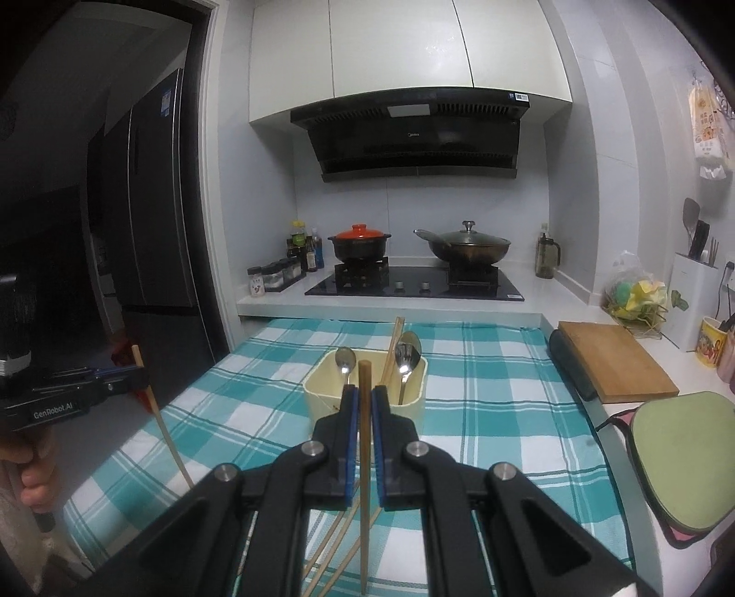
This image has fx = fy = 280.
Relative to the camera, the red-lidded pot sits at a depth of 40.2 inches.
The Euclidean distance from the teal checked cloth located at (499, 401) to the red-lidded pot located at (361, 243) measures 29.3 inches.
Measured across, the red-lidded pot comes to 7.9 inches.
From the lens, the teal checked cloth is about 18.7 inches away.
